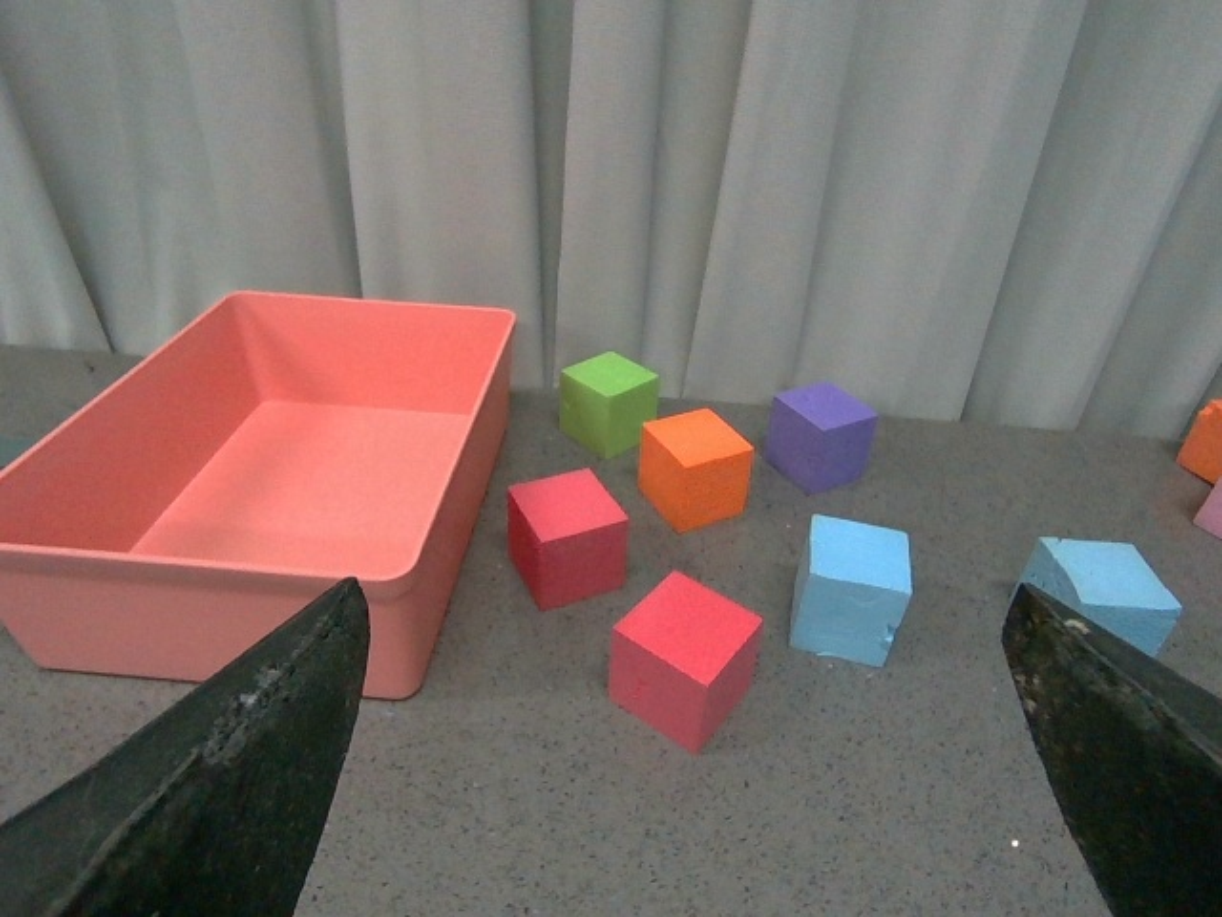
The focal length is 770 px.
Q: Is the purple cube at (821,430) down or up from the block at (684,648) as it appears in the image?
[A] down
[B] up
A: B
Q: If we moved the purple cube at (821,430) instead of the camera, which way sideways would it need to go to be horizontally centred in the photo?
[A] left
[B] right
A: A
Q: which direction in depth does the purple cube at (821,430) travel to get to the block at (684,648): farther from the camera or closer to it?
[A] closer
[B] farther
A: A
Q: Is the block at (684,648) wider than 200 mm across?
[A] No
[B] Yes
A: A
